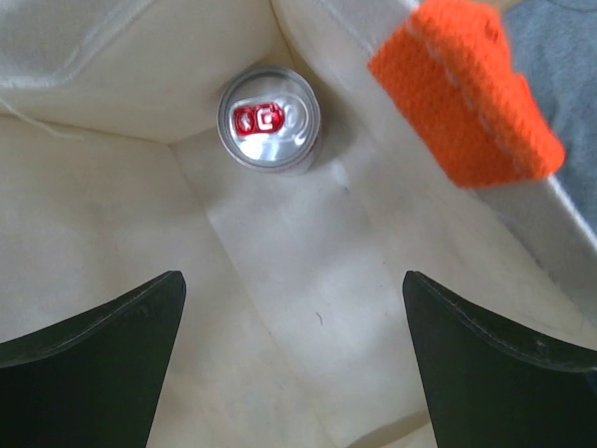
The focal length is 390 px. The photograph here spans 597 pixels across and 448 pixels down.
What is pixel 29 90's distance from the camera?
4.24 inches

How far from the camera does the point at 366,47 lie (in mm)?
92

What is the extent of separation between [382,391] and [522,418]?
0.954 feet

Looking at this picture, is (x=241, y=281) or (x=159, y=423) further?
(x=241, y=281)

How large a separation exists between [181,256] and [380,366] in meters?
0.192

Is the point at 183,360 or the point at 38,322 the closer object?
the point at 38,322

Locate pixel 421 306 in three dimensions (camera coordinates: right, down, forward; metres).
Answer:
(0.040, 0.027, 0.127)

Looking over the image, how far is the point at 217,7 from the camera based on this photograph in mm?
117

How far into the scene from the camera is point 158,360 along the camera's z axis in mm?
127

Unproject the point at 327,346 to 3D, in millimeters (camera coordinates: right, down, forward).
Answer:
(25, 106, 337)

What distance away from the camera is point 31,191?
0.503ft

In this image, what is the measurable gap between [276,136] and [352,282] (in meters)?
0.172

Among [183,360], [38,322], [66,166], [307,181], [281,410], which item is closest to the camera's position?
[38,322]

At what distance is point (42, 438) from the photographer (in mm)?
72

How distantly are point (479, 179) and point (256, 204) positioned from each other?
10.17 inches

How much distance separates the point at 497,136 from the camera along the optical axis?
0.232 feet

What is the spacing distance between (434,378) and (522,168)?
71mm

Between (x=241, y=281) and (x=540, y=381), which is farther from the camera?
(x=241, y=281)

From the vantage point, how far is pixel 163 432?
18.2 centimetres

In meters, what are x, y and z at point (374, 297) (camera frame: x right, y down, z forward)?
(0.064, 0.062, 0.331)

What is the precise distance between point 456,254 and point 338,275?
0.445 feet

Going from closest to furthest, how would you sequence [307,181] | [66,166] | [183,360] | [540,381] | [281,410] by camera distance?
[540,381] → [66,166] → [183,360] → [281,410] → [307,181]

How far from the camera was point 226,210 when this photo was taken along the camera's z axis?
335mm
